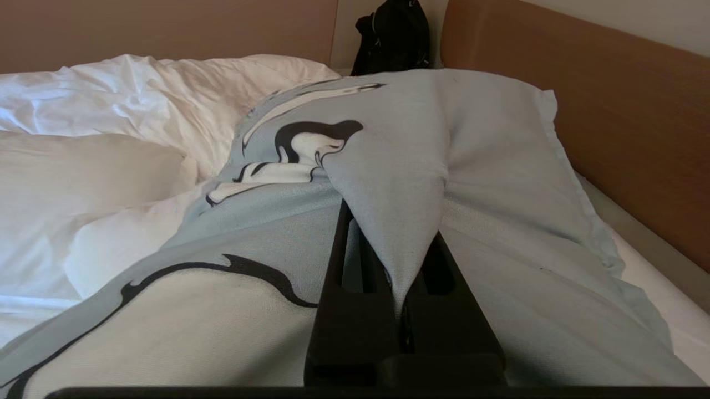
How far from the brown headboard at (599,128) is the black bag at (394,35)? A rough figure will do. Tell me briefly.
Around 100 cm, point to point.
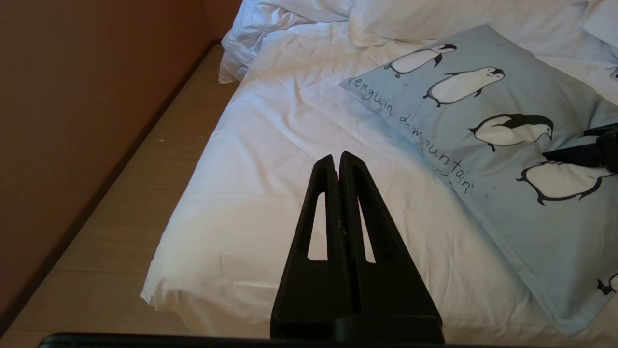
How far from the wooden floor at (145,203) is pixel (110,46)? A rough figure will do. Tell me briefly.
Around 72 cm, point to point.
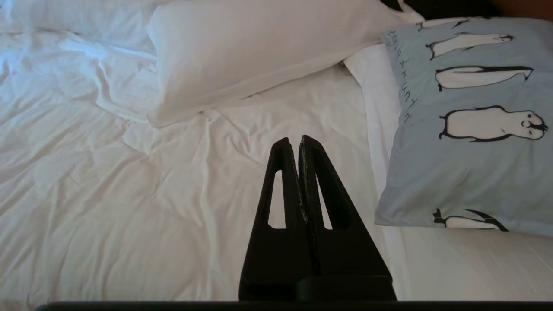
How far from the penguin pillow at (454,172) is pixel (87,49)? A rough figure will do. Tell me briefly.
Around 109 cm, point to point.
